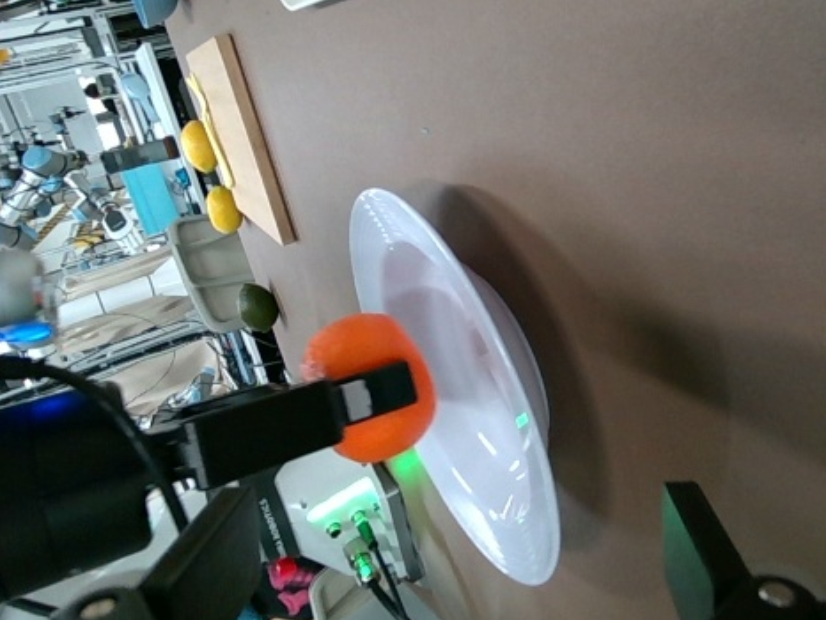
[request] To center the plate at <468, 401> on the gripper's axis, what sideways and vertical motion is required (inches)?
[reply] Left by 0.4 inches, then down by 2.5 inches
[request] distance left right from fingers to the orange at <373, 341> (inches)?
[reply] Left by 2.1 inches
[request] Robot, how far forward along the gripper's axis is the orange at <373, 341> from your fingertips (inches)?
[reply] 6.9 inches
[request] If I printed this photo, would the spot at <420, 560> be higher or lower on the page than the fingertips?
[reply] Lower
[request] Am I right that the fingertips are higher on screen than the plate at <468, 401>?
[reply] No
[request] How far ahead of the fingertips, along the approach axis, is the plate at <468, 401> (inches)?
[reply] 9.5 inches
